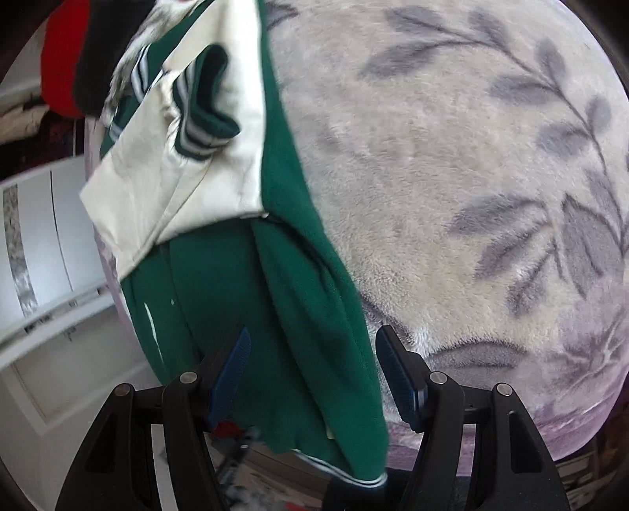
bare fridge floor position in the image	bare fridge floor not visible
the leaf-patterned blanket near (451, 196) range from camera	5 inches
